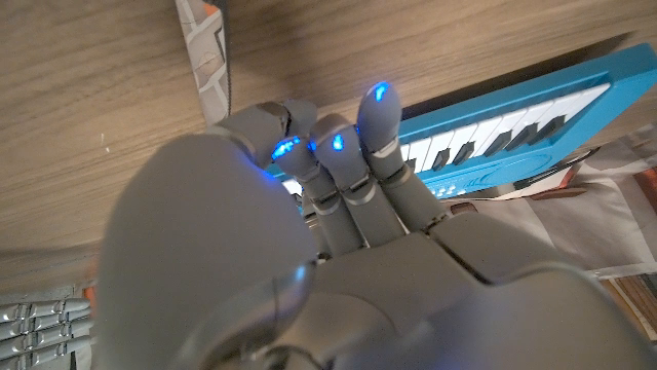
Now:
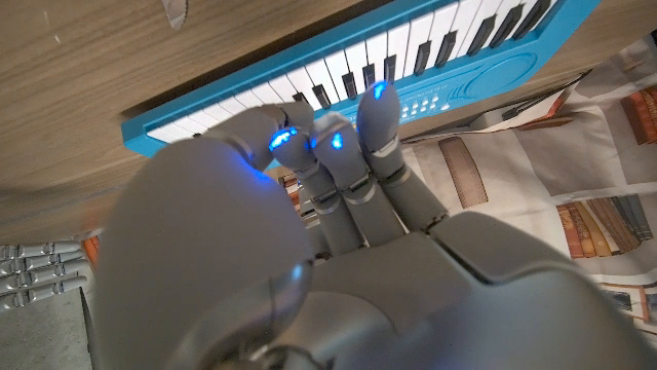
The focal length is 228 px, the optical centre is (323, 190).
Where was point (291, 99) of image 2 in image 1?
hidden
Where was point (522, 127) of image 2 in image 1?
[534, 197]
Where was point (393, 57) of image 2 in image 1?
[413, 159]
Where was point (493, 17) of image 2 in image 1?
[509, 132]
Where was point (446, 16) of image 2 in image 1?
[465, 133]
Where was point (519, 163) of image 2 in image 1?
[537, 234]
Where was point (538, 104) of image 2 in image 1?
[550, 177]
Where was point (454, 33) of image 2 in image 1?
[472, 143]
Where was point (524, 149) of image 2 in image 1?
[539, 219]
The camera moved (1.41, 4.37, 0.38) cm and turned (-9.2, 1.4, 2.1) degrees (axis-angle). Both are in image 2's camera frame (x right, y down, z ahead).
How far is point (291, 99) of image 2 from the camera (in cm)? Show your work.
Same point in image 1: hidden, so can't triangulate
Depth ~ 21.6 cm
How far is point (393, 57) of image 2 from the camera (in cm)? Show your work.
Same point in image 1: (413, 159)
Lens distortion: small, but non-square pixels can throw off triangulation
Depth ~ 19.4 cm
